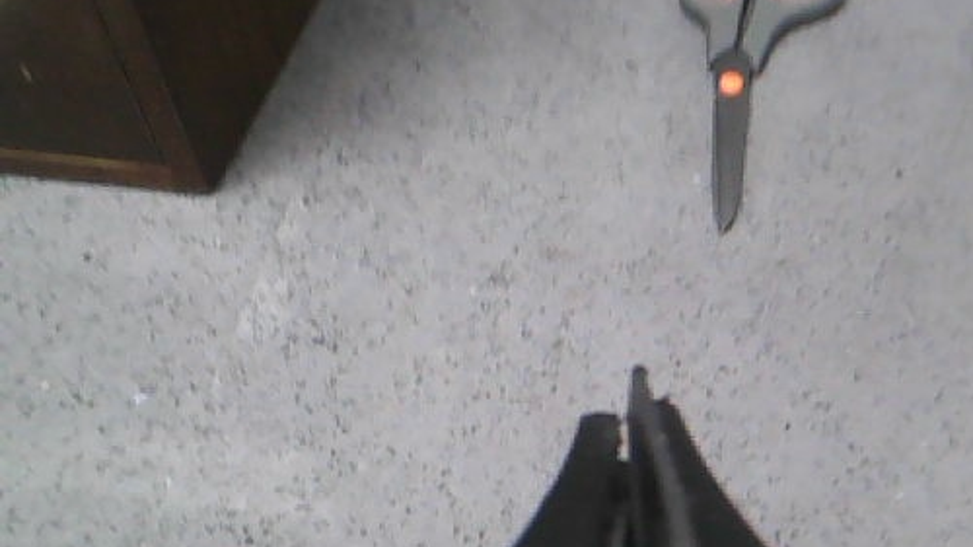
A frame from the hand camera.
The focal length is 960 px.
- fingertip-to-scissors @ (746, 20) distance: 355 mm
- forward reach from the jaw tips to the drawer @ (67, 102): 222 mm
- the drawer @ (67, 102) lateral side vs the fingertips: Left
